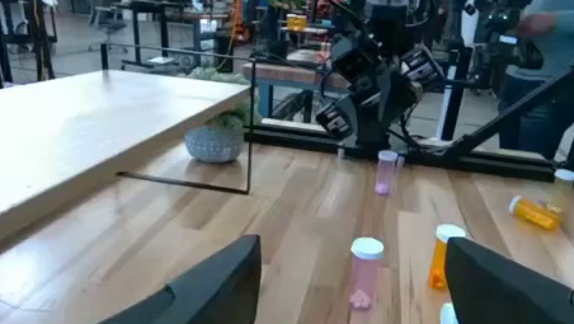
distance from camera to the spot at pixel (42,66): 416 cm
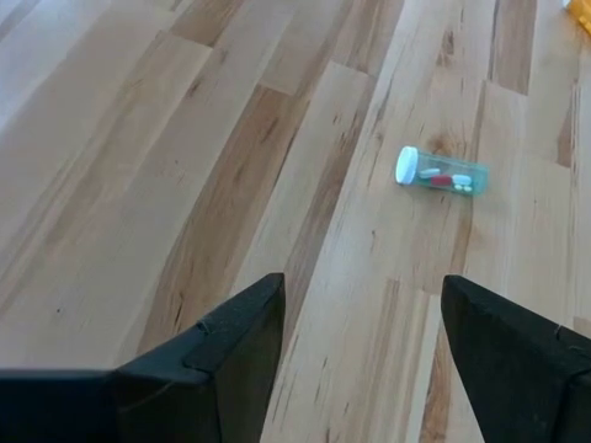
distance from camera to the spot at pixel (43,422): 4 cm
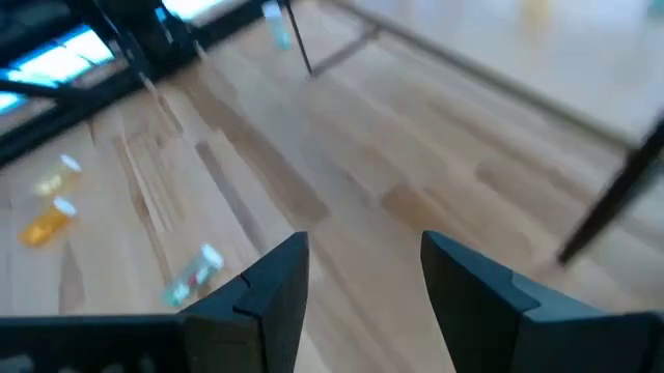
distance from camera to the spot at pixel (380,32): 54 cm
